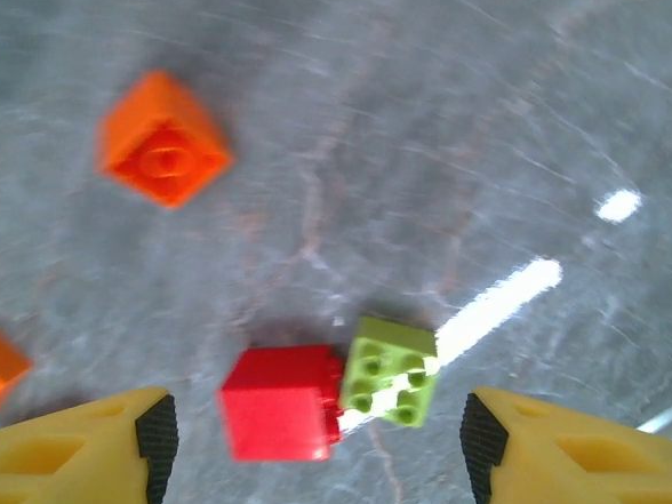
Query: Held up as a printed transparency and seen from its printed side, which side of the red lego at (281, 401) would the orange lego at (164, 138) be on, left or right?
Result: Left
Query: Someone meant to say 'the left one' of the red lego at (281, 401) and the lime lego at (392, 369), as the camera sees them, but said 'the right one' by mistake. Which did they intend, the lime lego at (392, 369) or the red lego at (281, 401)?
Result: The red lego
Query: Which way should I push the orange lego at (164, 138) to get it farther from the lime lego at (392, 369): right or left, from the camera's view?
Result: Left
